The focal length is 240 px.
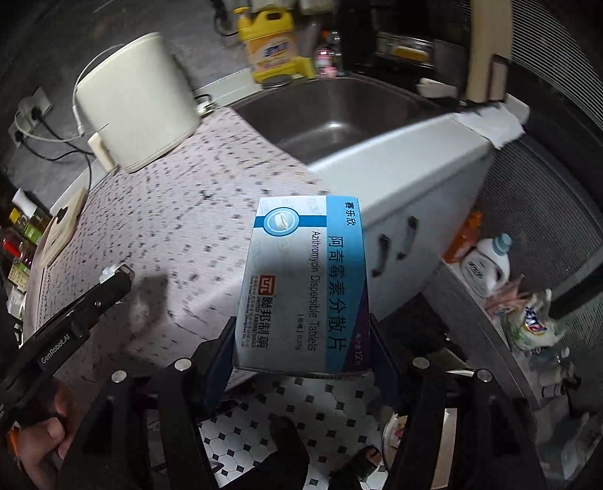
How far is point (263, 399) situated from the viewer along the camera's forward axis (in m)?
0.91

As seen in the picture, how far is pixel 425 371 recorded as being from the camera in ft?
0.21

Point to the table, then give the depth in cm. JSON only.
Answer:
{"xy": [168, 225], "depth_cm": 27.0}

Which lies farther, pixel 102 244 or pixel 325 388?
pixel 325 388

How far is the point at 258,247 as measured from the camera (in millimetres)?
126

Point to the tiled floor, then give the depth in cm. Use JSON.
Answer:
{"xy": [300, 409], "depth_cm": 86.5}

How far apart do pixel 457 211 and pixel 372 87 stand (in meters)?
0.34

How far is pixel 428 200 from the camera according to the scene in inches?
12.57

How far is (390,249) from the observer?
0.38 metres

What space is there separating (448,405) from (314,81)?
63.3 cm

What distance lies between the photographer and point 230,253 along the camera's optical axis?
0.733 feet

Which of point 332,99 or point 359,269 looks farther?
point 332,99

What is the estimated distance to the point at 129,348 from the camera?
0.609ft

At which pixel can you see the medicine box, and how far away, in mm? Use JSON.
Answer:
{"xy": [300, 286], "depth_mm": 112}

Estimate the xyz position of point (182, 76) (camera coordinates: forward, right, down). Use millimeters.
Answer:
(343, -244, -352)

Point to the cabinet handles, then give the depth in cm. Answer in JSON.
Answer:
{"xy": [382, 255], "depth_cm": 37.5}

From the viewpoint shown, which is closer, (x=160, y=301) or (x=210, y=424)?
(x=160, y=301)

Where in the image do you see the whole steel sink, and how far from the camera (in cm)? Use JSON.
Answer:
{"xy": [331, 115], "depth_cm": 55.3}

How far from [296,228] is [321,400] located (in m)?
1.03

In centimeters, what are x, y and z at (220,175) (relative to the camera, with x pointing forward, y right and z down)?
(29.8, -11.0, -9.6)

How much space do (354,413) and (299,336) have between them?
1.03 m

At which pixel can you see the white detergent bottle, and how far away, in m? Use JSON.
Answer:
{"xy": [488, 266], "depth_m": 0.561}

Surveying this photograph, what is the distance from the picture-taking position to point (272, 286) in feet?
0.37
